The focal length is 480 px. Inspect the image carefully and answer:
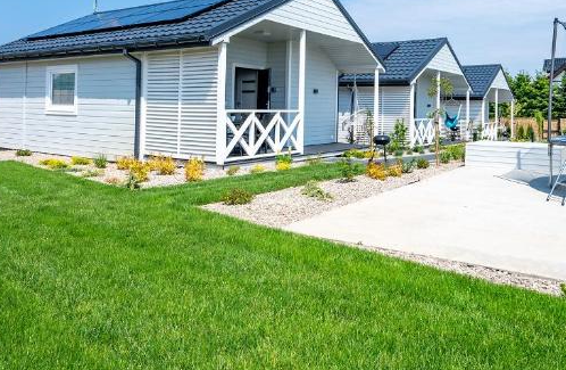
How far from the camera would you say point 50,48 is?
14185 millimetres

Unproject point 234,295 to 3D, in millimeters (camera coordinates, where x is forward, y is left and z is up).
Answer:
(3670, 315, -760)

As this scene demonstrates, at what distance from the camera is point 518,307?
10.7 feet

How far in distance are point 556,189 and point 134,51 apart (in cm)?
970

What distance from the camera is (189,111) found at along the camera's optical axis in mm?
11135

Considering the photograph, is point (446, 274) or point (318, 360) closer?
point (318, 360)

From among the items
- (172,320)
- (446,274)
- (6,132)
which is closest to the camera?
(172,320)

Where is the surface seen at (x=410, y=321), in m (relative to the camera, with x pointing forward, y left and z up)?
(3.10, -0.83, -0.84)

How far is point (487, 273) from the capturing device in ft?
13.5

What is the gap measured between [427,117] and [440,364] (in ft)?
55.9

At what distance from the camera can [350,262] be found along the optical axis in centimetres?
432

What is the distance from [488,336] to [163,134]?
998 centimetres

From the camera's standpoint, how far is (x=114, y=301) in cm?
366

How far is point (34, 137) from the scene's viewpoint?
50.4 feet

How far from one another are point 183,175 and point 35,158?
590 cm

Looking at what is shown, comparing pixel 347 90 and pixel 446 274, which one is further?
pixel 347 90

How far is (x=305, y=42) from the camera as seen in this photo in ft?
39.1

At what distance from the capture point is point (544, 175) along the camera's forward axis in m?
9.54

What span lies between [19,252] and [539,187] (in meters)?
7.77

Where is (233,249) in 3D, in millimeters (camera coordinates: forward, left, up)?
(4804, 434, -580)

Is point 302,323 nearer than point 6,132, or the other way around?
point 302,323

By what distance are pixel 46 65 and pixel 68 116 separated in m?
1.93

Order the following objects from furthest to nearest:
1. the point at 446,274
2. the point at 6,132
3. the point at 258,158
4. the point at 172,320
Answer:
the point at 6,132
the point at 258,158
the point at 446,274
the point at 172,320
